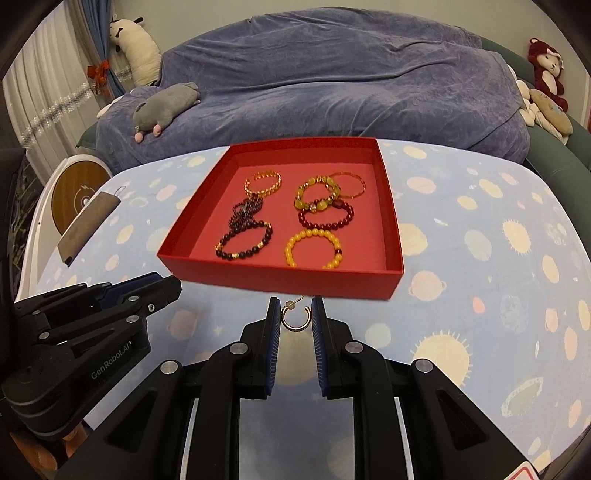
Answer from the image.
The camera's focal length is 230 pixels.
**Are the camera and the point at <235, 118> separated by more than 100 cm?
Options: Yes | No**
No

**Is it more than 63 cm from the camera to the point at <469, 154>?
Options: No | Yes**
No

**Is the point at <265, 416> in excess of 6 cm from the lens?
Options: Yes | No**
Yes

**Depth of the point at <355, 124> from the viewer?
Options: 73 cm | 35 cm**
73 cm

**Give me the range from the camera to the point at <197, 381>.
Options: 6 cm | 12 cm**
6 cm

